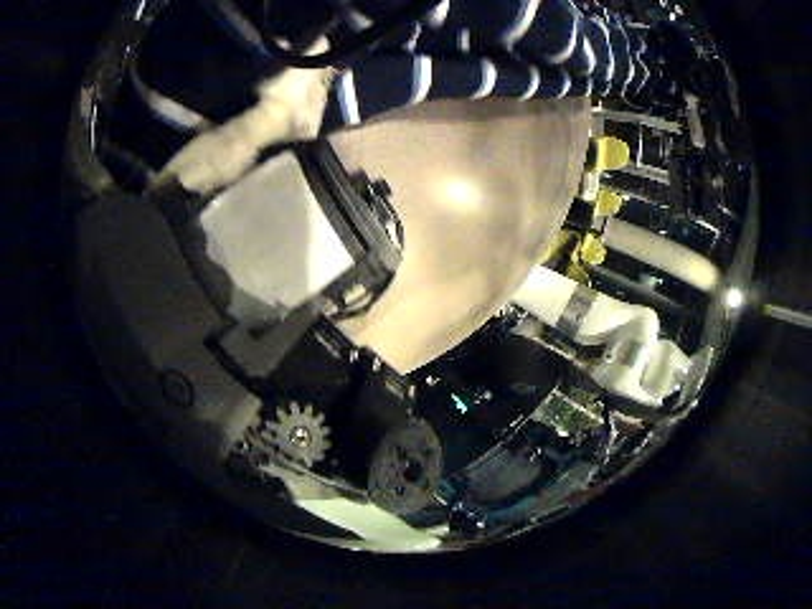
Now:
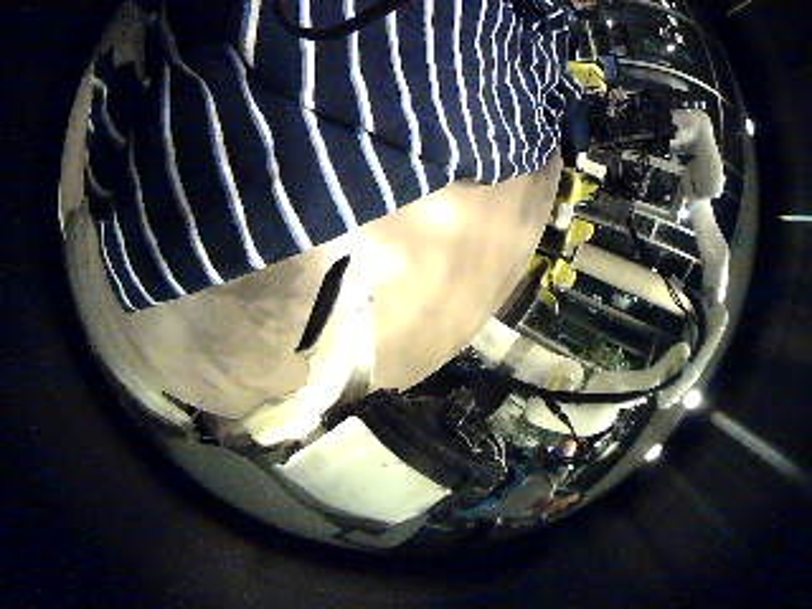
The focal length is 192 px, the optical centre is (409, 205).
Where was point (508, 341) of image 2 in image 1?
[566, 291]
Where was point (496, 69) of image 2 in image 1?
out of view
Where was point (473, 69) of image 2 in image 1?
out of view
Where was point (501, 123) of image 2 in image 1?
out of view
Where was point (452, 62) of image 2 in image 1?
out of view
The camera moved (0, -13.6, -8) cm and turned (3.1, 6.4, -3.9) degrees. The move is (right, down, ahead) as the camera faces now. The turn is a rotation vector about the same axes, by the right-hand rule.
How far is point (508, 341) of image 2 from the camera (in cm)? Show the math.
In image 1: (566, 291)
Lens distortion: too large to triangulate
Depth by eye ≈ 35.2 cm
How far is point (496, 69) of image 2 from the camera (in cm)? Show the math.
In image 1: out of view, so can't triangulate
Depth by eye ≈ 15.1 cm
